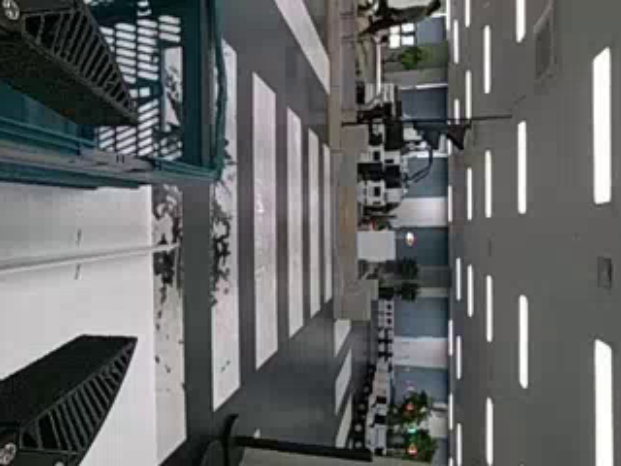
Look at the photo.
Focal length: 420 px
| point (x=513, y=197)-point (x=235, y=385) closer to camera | point (x=235, y=385) |
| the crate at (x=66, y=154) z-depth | 0.23 meters |
